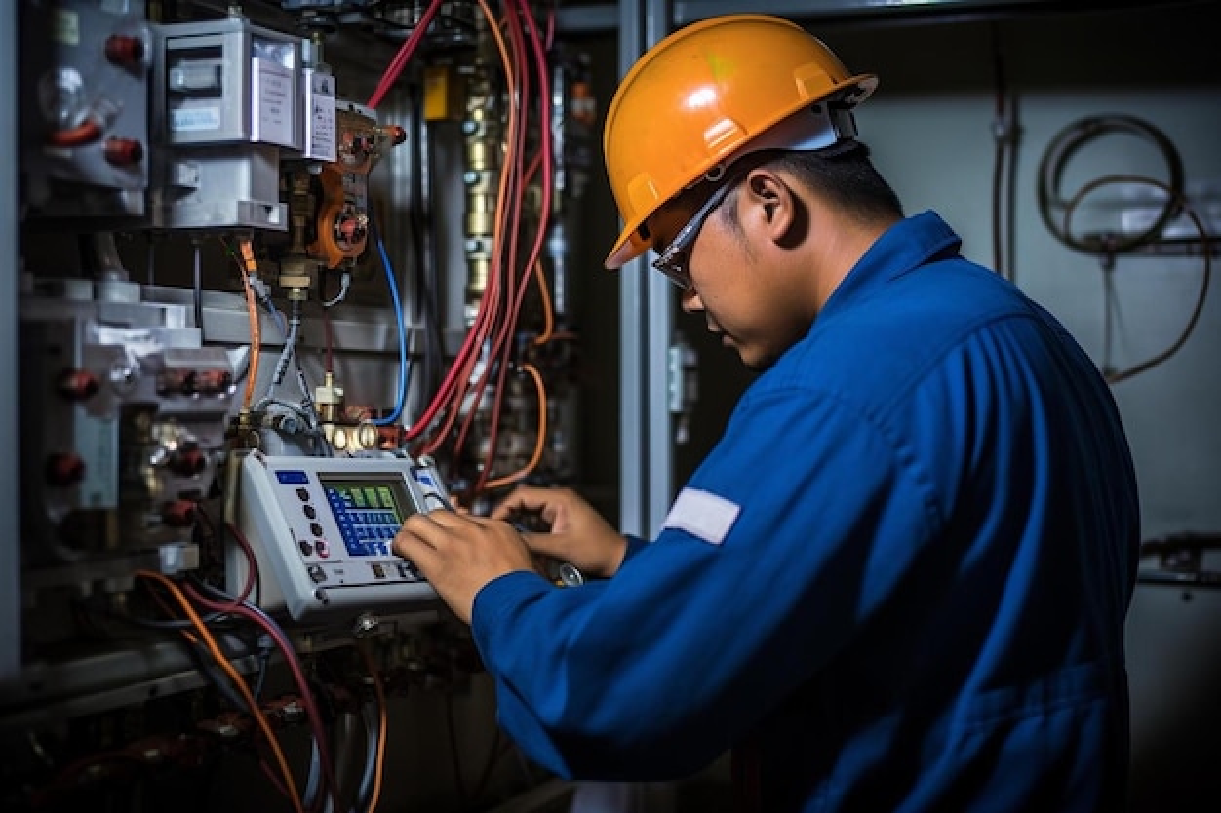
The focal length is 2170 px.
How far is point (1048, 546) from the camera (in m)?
1.726
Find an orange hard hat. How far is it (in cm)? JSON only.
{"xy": [718, 110], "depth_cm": 189.2}
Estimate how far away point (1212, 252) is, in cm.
282.7
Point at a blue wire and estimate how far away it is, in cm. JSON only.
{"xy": [400, 338], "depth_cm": 224.8}
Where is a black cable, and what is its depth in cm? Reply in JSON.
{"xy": [1062, 203], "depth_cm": 288.9}
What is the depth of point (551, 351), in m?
2.581
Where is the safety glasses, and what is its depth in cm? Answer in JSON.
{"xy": [689, 236], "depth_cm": 190.2}
